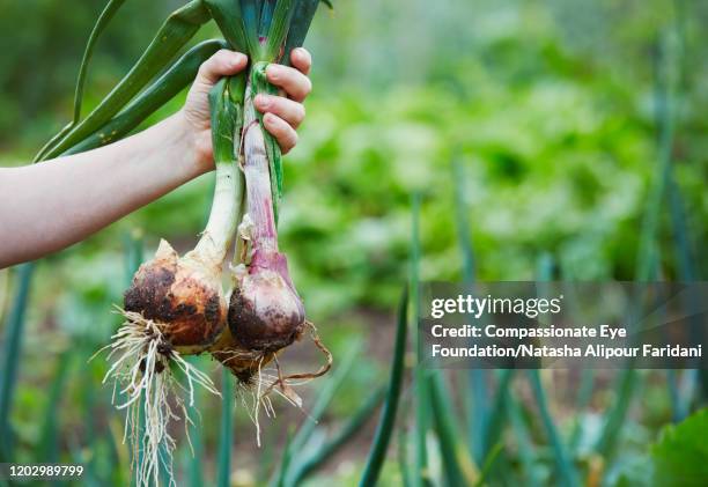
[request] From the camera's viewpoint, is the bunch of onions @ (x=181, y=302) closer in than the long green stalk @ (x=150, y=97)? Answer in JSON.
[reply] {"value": true}
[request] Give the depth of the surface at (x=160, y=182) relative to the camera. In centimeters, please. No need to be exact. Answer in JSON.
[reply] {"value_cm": 98}
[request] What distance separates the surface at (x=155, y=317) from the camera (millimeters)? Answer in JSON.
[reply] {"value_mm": 789}
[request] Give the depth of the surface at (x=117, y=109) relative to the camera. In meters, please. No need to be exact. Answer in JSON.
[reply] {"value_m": 0.90}
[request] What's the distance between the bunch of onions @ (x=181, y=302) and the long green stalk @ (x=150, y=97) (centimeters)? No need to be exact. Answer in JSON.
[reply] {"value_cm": 20}
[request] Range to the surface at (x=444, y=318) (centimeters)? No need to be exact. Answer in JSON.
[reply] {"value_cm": 128}
